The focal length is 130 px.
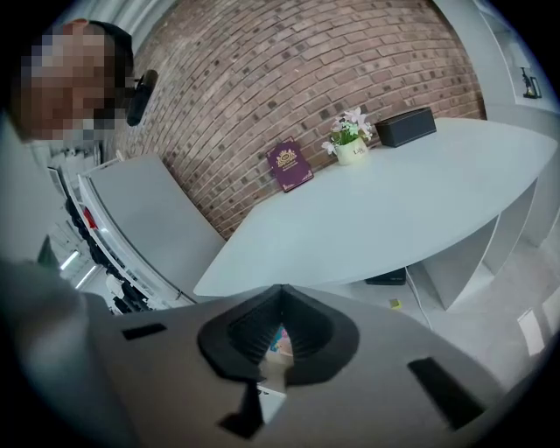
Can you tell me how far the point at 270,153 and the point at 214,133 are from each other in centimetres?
36.9

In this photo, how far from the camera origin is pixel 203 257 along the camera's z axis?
2.531 ft

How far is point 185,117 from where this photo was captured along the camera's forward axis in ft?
1.91

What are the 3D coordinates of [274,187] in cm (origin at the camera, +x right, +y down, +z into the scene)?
(-3.9, -18.1, 74.7)

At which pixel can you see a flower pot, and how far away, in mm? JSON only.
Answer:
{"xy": [351, 141], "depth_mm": 411}

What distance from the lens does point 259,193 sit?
78.6 cm

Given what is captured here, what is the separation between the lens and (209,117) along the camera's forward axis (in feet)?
1.89

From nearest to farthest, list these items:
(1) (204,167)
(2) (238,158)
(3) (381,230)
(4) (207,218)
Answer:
(3) (381,230)
(2) (238,158)
(1) (204,167)
(4) (207,218)

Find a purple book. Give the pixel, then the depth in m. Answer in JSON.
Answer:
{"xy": [289, 164], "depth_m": 0.574}

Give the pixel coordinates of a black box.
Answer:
[404, 127]

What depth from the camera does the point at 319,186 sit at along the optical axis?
454 mm

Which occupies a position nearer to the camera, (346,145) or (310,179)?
(346,145)

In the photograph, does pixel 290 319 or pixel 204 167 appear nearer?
pixel 290 319

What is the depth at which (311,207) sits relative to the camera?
36.9cm

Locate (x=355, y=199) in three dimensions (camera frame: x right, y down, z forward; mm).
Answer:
(169, -44, 275)

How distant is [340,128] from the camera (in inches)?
15.86

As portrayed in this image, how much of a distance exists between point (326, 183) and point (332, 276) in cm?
35.7

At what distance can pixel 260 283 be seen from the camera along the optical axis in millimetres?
243

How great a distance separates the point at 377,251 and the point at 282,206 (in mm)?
393

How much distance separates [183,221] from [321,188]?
834 mm
